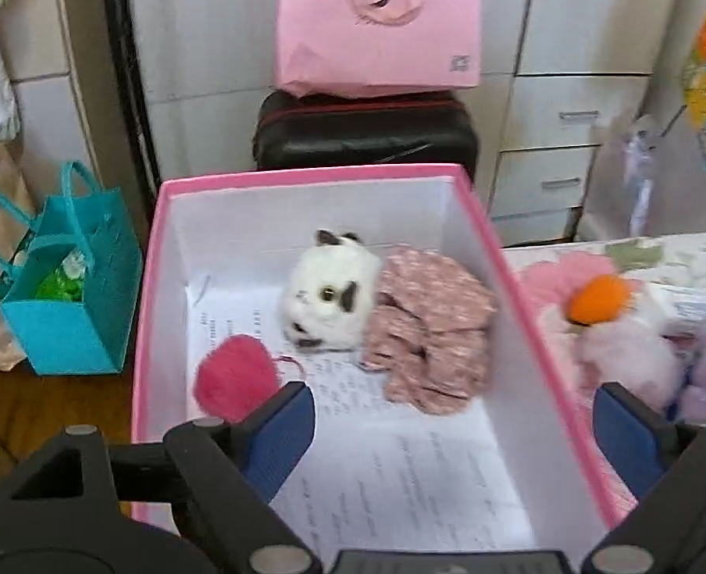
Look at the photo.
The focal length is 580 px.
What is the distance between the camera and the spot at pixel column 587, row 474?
24.6 centimeters

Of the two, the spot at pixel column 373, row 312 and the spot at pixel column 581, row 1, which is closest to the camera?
the spot at pixel column 373, row 312

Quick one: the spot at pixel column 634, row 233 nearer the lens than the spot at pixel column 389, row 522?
no

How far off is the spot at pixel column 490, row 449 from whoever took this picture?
35.9 centimeters

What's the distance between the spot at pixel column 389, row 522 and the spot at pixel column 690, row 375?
23.8 centimeters

